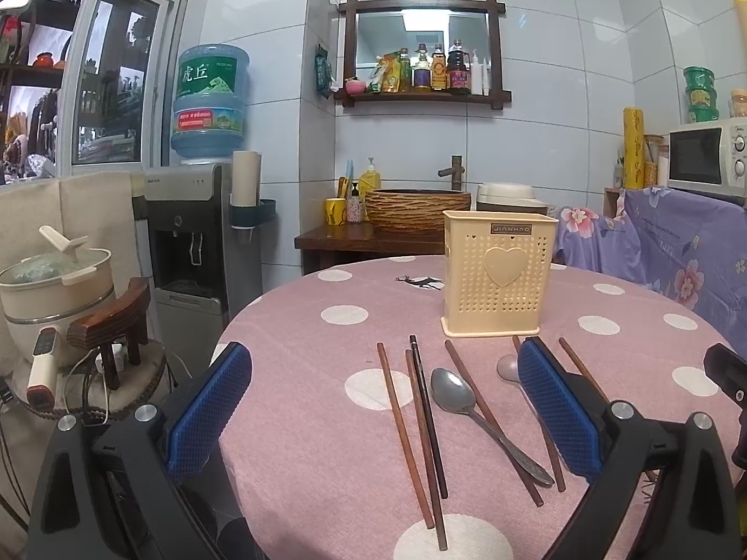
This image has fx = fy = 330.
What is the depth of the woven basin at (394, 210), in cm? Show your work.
Real size ~ 13.4 cm
Edges: (417, 189), (417, 231)
Apparent size = 231 - 189 = 42 px
Depth = focal length * real size / apparent size = 330 * 13.4 / 42 = 105.3 cm
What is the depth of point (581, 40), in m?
1.17
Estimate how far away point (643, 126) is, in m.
1.02
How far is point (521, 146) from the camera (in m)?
1.34
